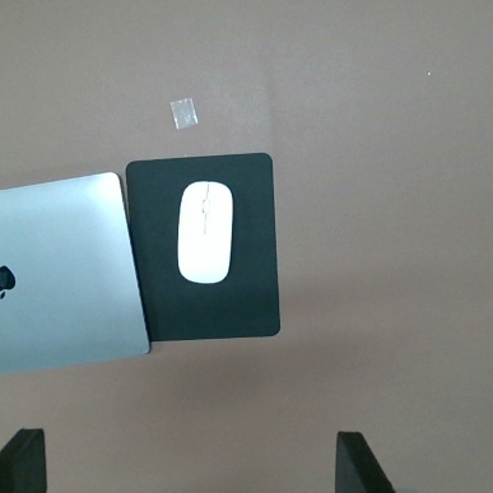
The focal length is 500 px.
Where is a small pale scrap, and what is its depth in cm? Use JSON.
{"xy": [184, 110], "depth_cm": 53.7}
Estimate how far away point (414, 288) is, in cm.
55.5
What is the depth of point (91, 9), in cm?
52.6
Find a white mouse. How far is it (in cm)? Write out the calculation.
Position in the image: (207, 207)
Endpoints: (205, 181), (205, 283)
Apparent span = 283 − 181 = 102 px
True span ≈ 11.2 cm
Distance from the camera = focal length × true span / apparent span = 500 × 11.2 / 102 = 54.9 cm
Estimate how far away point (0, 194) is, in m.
0.547
